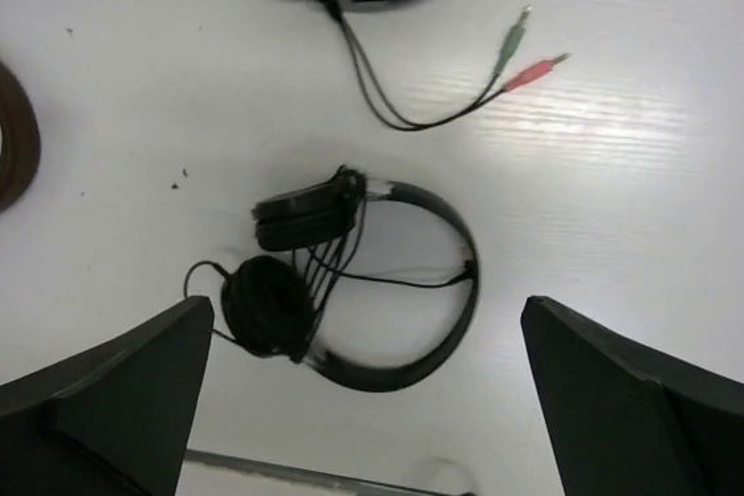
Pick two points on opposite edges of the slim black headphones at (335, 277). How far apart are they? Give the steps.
Actual size ≈ 14.7 cm
Opposite edges: (306, 363), (369, 179)
Apparent size = √((369 - 306)² + (363 - 179)²) = 194 px
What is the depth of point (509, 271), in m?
0.376
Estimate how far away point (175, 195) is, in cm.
39.9
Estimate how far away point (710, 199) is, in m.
0.349
